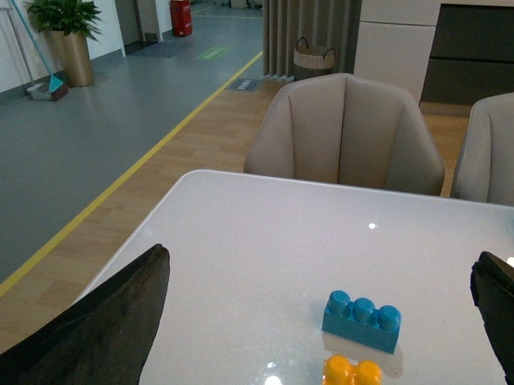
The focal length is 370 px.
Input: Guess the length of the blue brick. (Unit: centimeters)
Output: 9.1 cm
